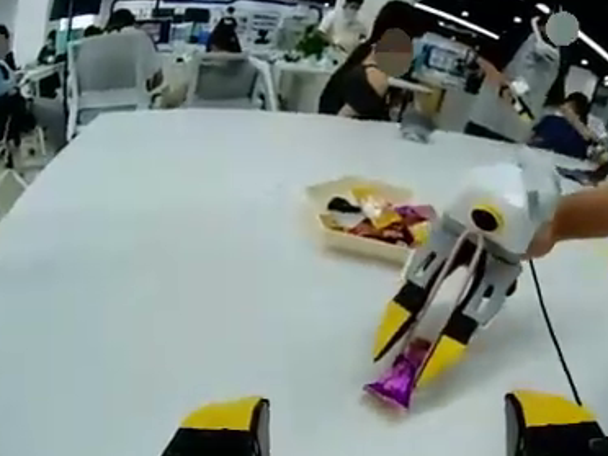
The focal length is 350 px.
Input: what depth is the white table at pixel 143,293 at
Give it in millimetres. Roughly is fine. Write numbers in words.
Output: three hundred thirty-five millimetres
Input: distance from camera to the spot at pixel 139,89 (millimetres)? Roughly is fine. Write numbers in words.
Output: one thousand five hundred sixty-one millimetres
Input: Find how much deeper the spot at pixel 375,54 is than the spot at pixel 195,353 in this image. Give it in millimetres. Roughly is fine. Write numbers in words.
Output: eight hundred two millimetres
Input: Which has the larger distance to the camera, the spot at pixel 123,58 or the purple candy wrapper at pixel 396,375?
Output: the spot at pixel 123,58
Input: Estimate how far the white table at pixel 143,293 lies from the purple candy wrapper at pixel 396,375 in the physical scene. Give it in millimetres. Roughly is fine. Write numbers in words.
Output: two hundred sixty-three millimetres
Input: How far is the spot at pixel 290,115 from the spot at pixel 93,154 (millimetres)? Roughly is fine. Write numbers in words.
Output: six hundred thirty-one millimetres
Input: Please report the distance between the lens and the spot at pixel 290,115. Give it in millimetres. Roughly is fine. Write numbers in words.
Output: one thousand seventy-three millimetres
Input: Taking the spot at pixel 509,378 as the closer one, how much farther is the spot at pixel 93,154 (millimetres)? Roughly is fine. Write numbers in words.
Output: three hundred sixty-five millimetres
